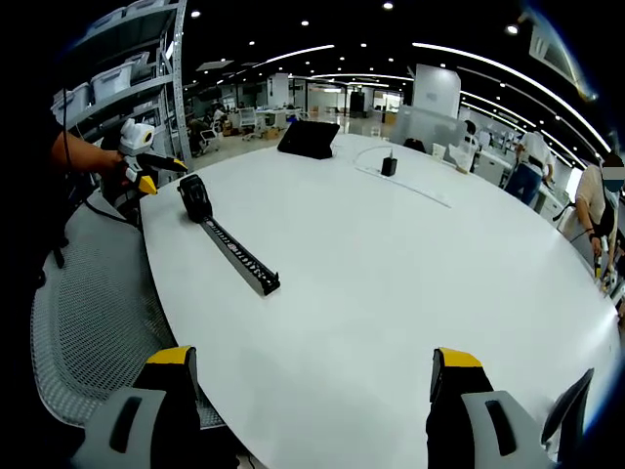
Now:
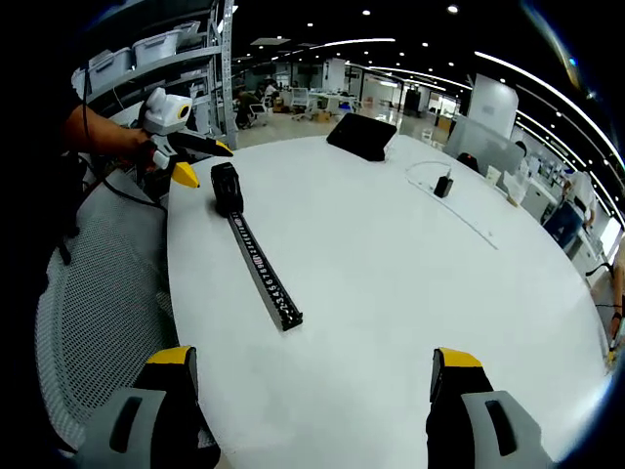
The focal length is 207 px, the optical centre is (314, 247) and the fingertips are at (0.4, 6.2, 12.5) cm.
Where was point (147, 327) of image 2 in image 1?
[140, 321]
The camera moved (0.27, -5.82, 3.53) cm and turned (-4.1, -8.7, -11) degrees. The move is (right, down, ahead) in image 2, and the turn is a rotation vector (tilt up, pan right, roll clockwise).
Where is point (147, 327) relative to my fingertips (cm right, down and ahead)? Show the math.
Same point in image 1: (140, 321)
Lens distortion: too large to triangulate
Estimated depth ≈ 18.1 cm
Right of the camera ≈ -20.8 cm
Down from the camera ≈ 9.9 cm
From the fingertips = (right, down, depth) - fingertips = (-20.8, 9.9, 18.1) - (0.4, 6.2, 12.5) = (-21.2, 3.7, 5.6) cm
Would the fingertips close on that exact spot? no
